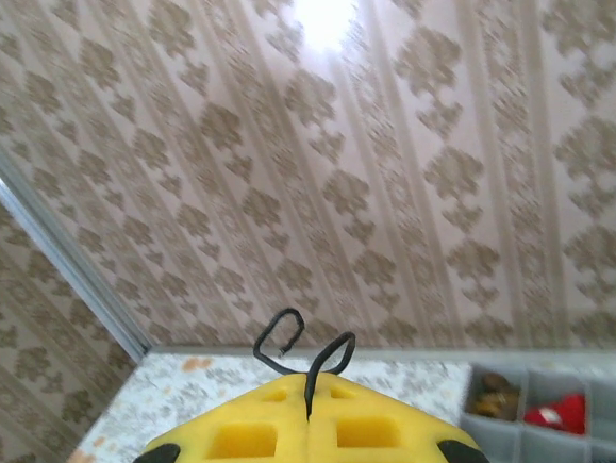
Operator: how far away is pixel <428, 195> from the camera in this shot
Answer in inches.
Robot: 20.9 in.
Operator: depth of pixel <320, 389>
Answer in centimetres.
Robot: 8.2 cm from the camera.
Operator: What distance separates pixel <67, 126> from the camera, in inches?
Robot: I'd estimate 26.3 in.
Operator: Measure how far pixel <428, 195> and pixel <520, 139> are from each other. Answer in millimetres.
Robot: About 123 mm.
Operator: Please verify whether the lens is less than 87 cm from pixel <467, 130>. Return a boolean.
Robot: True
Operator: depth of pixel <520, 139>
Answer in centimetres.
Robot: 45.6 cm from the camera.
